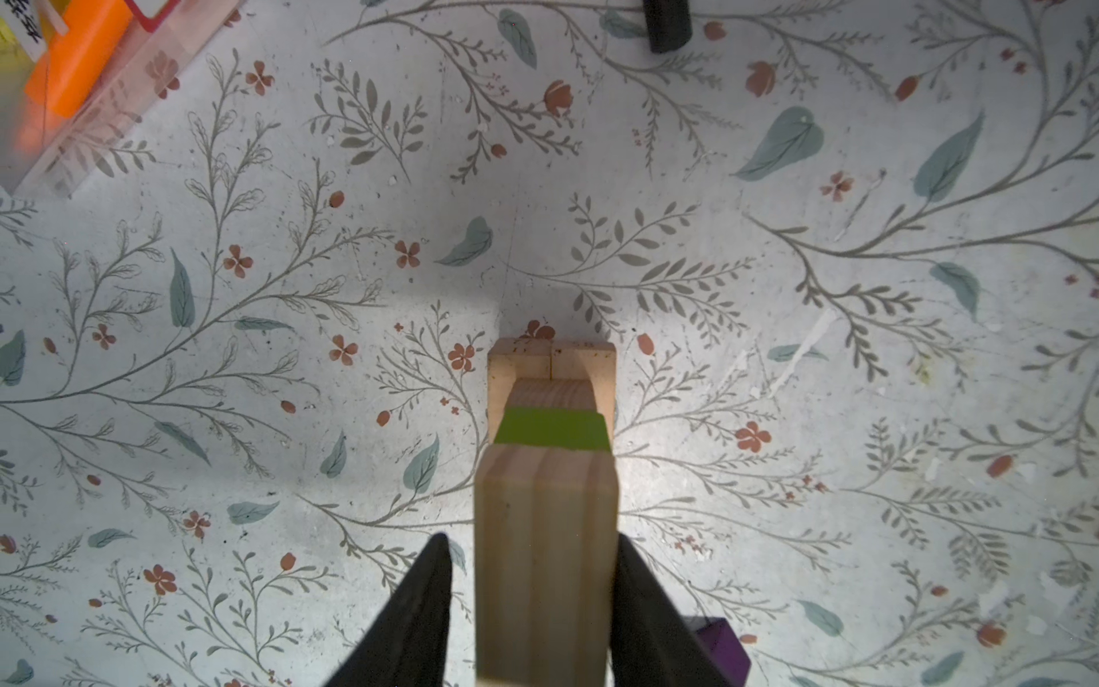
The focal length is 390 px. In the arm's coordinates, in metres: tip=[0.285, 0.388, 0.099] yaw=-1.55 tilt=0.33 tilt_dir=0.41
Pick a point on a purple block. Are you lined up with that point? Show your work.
Purple block: pixel (715, 635)
Going straight down, the gripper lands at: (525, 555)
Error right in the image ≈ 0.082 m
Error up in the image ≈ -0.101 m
Image right, in the arm's axes = (cos(yaw), sin(yaw)) = (cos(-1.55), sin(-1.55)) = (0.021, -1.000)
Image up, in the arm's axes = (-sin(yaw), cos(yaw)) = (1.000, 0.021)
Move = error right * image right + error up * image up = 0.082 * (0.021, -1.000) + (-0.101) * (1.000, 0.021) = (-0.099, -0.084) m
Goal = tip + move = (0.285, 0.388) + (-0.099, -0.084) = (0.186, 0.304) m
Length of the move = sqrt((-0.099)^2 + (-0.084)^2) = 0.130 m
Lined up (within 0.02 m)? 0.130 >= 0.02, so no
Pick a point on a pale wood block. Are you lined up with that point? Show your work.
Pale wood block: pixel (544, 492)
Going straight down, the gripper lands at: (525, 555)
Error right in the image ≈ 0.005 m
Error up in the image ≈ 0.024 m
Image right, in the arm's axes = (cos(yaw), sin(yaw)) = (cos(-1.55), sin(-1.55)) = (0.021, -1.000)
Image up, in the arm's axes = (-sin(yaw), cos(yaw)) = (1.000, 0.021)
Move = error right * image right + error up * image up = 0.005 * (0.021, -1.000) + 0.024 * (1.000, 0.021) = (0.024, -0.004) m
Goal = tip + move = (0.285, 0.388) + (0.024, -0.004) = (0.309, 0.384) m
Length of the move = sqrt(0.024^2 + (-0.004)^2) = 0.024 m
Lined up (within 0.02 m)? 0.024 >= 0.02, so no
